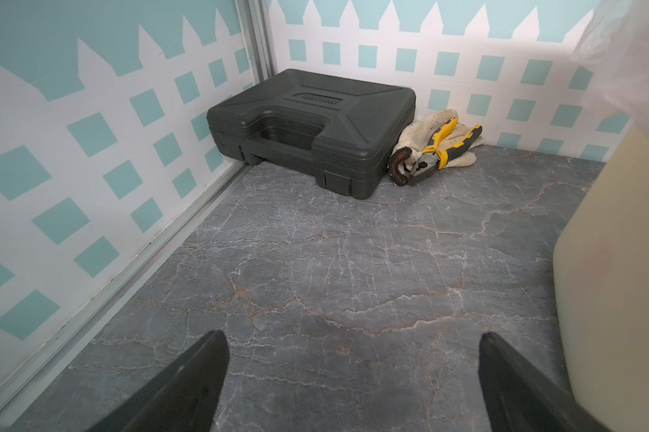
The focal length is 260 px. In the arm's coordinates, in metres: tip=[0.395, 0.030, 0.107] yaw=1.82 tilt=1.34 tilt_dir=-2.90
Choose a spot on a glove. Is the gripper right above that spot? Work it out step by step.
Glove: pixel (429, 130)
Going straight down, the gripper lands at: (349, 419)
Offset right in the picture ≈ 0.119 m
Offset up in the picture ≈ 0.317 m
Picture right, in the arm's axes = (cos(yaw), sin(yaw)) = (cos(1.82), sin(1.82)) = (-0.247, 0.969)
Picture up, in the arm's axes = (-sin(yaw), cos(yaw)) = (-0.969, -0.247)
Move = offset right × picture right + offset up × picture up = 0.119 × (-0.247, 0.969) + 0.317 × (-0.969, -0.247) = (-0.337, 0.037) m
Target = tip + move = (0.395, 0.030) + (-0.337, 0.037) = (0.058, 0.067) m
Distance to move = √((-0.337)² + 0.037²) = 0.339 m
Lined up (within 0.02 m)? 0.339 ≥ 0.02, so no
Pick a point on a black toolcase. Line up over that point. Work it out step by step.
Black toolcase: pixel (313, 127)
Going straight down, the gripper lands at: (349, 419)
Offset right in the picture ≈ -0.045 m
Offset up in the picture ≈ 0.255 m
Picture right, in the arm's axes = (cos(yaw), sin(yaw)) = (cos(1.82), sin(1.82)) = (-0.247, 0.969)
Picture up, in the arm's axes = (-sin(yaw), cos(yaw)) = (-0.969, -0.247)
Move = offset right × picture right + offset up × picture up = -0.045 × (-0.247, 0.969) + 0.255 × (-0.969, -0.247) = (-0.236, -0.107) m
Target = tip + move = (0.395, 0.030) + (-0.236, -0.107) = (0.159, -0.077) m
Distance to move = √((-0.236)² + (-0.107)²) = 0.259 m
Lined up before the move (within 0.02 m)? 0.259 ≥ 0.02, so no
